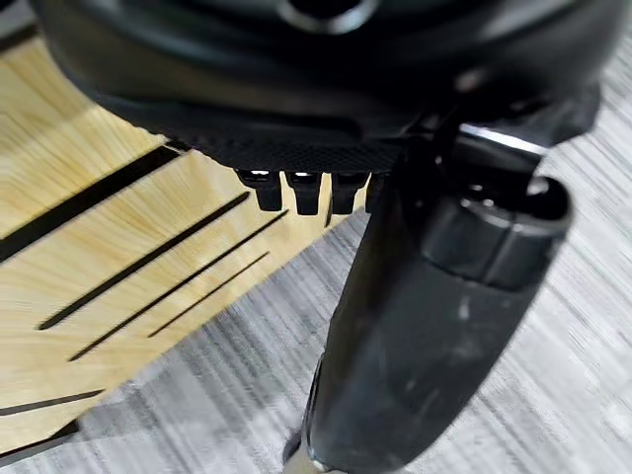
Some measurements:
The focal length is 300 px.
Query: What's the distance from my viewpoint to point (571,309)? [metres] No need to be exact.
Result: 0.66 m
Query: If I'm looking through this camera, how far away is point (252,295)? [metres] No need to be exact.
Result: 0.61 m
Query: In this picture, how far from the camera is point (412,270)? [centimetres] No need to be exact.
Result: 5 cm
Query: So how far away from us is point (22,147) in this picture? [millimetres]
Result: 119 mm
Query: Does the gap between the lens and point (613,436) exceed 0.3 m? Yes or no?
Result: yes
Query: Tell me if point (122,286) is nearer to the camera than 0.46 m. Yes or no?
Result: yes
